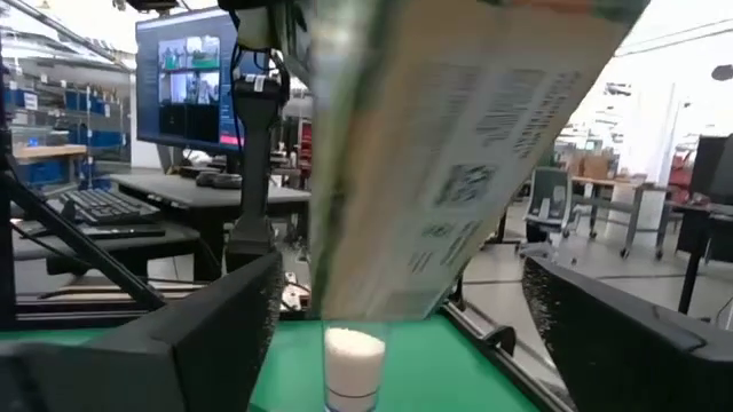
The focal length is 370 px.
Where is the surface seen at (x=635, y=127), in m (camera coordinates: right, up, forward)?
(3.609, 1.101, 5.059)

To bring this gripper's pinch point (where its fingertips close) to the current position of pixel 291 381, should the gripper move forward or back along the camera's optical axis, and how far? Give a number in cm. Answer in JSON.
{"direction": "forward", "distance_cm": 38.8}

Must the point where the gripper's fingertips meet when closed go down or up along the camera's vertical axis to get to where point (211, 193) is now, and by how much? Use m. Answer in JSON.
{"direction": "up", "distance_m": 0.060}

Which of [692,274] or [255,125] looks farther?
[692,274]

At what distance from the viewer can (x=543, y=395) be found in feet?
1.615

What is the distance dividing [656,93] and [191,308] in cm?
631.3

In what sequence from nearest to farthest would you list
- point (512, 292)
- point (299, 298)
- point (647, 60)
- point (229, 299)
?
1. point (229, 299)
2. point (299, 298)
3. point (512, 292)
4. point (647, 60)

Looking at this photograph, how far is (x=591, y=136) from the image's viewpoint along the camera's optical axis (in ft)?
17.719

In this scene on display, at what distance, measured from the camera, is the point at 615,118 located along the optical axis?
17.025 ft

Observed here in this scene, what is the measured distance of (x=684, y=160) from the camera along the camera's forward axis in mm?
4740

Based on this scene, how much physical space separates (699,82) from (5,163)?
20.671ft

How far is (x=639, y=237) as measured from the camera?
5047mm

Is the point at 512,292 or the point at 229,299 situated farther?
the point at 512,292

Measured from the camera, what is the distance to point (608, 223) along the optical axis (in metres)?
5.365

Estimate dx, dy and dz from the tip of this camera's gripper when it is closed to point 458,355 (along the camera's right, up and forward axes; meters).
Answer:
(0.130, -0.220, 0.491)

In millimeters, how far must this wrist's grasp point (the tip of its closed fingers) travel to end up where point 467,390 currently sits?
480

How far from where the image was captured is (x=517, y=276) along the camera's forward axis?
12.957 ft

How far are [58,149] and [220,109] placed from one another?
253.4 cm

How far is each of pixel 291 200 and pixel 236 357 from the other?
3.698 ft

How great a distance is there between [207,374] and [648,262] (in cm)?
568.6

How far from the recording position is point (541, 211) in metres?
4.222

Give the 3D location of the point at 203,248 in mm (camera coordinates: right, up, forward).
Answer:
(-446, -109, 981)

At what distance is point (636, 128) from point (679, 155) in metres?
0.610

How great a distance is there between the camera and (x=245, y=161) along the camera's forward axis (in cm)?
59.6

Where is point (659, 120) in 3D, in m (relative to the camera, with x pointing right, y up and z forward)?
(3.800, 1.154, 4.877)

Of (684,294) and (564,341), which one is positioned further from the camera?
(684,294)

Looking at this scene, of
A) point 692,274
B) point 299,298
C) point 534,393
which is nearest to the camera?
point 534,393
